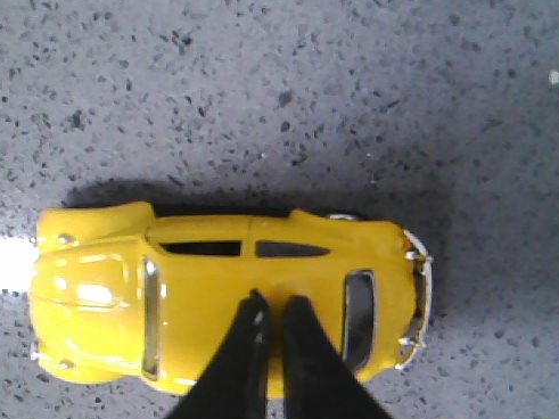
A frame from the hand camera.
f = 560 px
1. In three-dimensional space, how far apart are point (351, 281) and point (277, 368), in metres? Roughly is fine.
0.03
2. Estimate depth: point (254, 347). Use metres. Roughly is fine.
0.09
3. Now determine: point (556, 356) or point (351, 281), which is farther from the camera?
point (556, 356)
4. Based on this photo, what's the distance between point (449, 44) and point (288, 233), in metres? Roughly is fine.
0.07
5. hey which is further back, point (277, 368) or point (288, 233)
point (288, 233)
6. Please tell me the depth of point (449, 44) as seen from the camera. Use metres. Roughly is fine.
0.16
7. So is point (303, 255) further from the camera than 0.05 m, would you say? Return a boolean.
True
8. Between point (303, 255) and point (254, 347), what's the distance, in metres? Roughly is fine.
0.04
